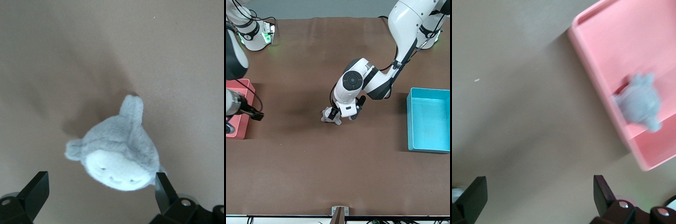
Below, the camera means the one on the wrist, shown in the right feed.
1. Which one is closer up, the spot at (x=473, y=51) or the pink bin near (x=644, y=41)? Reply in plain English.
Of the spot at (x=473, y=51) and the pink bin near (x=644, y=41), nearest the camera position is the spot at (x=473, y=51).
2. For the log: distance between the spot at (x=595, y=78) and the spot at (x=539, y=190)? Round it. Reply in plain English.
The vector from the spot at (x=595, y=78) to the spot at (x=539, y=190) has a length of 13 inches.
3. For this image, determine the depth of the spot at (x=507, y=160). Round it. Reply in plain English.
The camera sees the spot at (x=507, y=160) at a depth of 17 inches.
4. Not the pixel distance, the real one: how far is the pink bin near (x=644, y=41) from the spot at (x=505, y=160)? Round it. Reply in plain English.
The Euclidean distance from the pink bin near (x=644, y=41) to the spot at (x=505, y=160) measures 16 inches.
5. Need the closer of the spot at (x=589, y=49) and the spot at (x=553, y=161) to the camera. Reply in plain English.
Between the spot at (x=589, y=49) and the spot at (x=553, y=161), the one more in the foreground is the spot at (x=589, y=49).
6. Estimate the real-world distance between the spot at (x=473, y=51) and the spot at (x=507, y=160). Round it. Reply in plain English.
Straight-line distance, the spot at (x=473, y=51) to the spot at (x=507, y=160): 10 inches.
